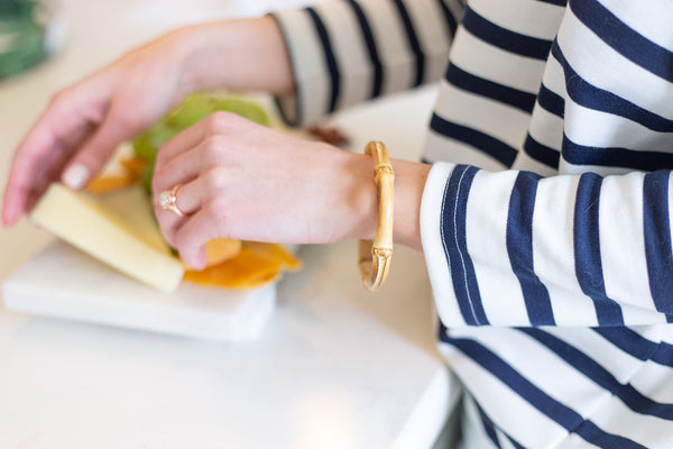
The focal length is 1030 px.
1. From this vantage point, how far off is the cheese wedge?
1) 23.8 inches 2) 13.2 inches 3) 43.0 inches 4) 77.4 inches
1
2. Please tell me how long the gold bamboo bangle bracelet is.
1) 2.9 inches 2) 1.9 inches
1
